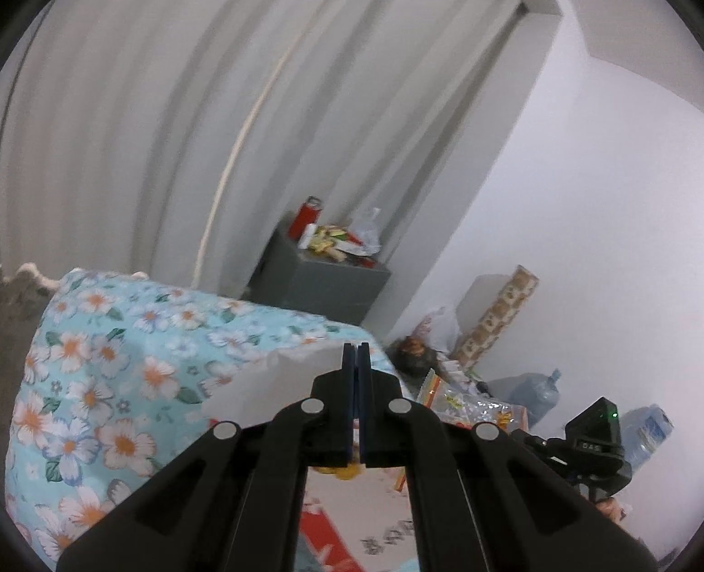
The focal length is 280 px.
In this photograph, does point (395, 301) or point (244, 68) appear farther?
point (395, 301)

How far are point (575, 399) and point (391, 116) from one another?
186.3 cm

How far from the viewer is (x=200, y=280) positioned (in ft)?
3.399

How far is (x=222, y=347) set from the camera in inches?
14.12

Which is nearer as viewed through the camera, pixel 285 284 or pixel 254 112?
pixel 254 112

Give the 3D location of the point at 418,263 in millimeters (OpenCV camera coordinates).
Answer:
(346, -120, 1432)

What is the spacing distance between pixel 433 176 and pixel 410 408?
1532 millimetres

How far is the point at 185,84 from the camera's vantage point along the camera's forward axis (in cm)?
61.7

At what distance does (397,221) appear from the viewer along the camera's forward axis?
1560mm

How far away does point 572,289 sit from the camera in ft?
4.145

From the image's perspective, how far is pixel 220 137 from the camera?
77.3 cm

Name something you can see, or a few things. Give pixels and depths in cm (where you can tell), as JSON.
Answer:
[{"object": "can", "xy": [306, 217], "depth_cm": 110.5}, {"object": "bedspread", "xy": [106, 358]}, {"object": "cabinet", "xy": [324, 281], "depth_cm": 113.3}]

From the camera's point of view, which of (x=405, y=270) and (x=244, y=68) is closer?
(x=244, y=68)

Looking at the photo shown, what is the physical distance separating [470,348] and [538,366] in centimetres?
46.7

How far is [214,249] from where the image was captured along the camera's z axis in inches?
38.91

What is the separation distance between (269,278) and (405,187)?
2.920 ft

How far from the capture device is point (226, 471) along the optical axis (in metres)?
0.052

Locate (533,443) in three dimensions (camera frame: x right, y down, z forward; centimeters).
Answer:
(19.8, 17.4, 22.3)
